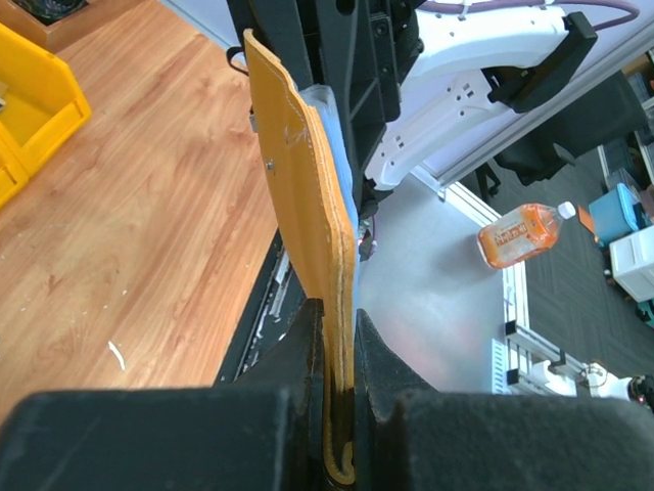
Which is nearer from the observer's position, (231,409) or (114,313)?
(231,409)

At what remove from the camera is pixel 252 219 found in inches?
25.87

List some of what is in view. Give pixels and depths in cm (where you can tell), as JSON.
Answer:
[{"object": "yellow cover", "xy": [302, 195], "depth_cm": 12.7}, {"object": "orange bottle", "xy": [523, 233], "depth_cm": 88.5}, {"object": "pale blue credit card", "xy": [336, 143]}]

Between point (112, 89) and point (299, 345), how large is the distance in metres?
0.638

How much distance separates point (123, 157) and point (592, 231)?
3.976 metres

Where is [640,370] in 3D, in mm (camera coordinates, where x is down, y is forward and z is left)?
(896, 3049, -2242)

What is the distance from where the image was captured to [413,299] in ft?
2.565

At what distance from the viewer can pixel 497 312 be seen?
2.984 ft

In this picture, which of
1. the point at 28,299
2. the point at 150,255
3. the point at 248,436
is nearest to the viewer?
the point at 248,436

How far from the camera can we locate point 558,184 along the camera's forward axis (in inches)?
143.54

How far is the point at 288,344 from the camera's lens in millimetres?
101

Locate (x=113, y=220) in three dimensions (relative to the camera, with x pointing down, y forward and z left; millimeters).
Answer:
(-30, 537, 256)

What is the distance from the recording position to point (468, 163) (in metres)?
0.944

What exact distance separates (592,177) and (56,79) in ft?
15.653

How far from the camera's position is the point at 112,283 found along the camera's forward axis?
504mm

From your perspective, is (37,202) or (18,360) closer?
(18,360)

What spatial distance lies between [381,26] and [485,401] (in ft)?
0.683

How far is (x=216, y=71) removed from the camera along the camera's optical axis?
74.6 cm
